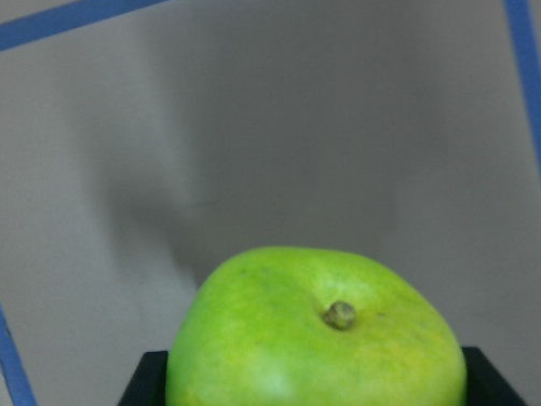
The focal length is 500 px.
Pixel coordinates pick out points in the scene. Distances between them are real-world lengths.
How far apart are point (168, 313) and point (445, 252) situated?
0.12 metres

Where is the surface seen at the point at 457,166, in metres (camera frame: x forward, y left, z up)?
(0.208, -0.078, 0.015)

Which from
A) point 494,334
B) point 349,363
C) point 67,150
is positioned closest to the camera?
point 349,363

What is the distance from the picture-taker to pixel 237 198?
0.20 meters

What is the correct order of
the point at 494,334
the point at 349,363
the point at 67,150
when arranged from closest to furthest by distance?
1. the point at 349,363
2. the point at 67,150
3. the point at 494,334

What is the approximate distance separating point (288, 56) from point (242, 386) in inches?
5.02

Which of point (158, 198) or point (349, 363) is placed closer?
point (349, 363)

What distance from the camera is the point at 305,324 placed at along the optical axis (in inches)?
5.24

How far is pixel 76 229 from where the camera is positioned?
0.669 ft

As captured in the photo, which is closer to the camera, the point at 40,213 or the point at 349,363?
the point at 349,363

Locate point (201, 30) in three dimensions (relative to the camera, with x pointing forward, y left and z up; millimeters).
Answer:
(194, 27, 68)

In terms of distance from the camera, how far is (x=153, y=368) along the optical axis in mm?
139

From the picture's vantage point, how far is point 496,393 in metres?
0.12

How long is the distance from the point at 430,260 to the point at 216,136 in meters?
0.10

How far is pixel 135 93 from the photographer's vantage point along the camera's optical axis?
19.7cm

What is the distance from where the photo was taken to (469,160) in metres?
0.21

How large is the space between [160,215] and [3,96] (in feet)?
0.25

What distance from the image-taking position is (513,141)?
0.680ft

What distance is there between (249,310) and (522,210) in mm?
138

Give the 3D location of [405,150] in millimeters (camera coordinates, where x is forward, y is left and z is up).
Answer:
(206, -56, 22)

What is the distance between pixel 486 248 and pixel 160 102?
149 millimetres

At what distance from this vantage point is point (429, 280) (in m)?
0.21

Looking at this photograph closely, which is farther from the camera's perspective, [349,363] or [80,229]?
[80,229]
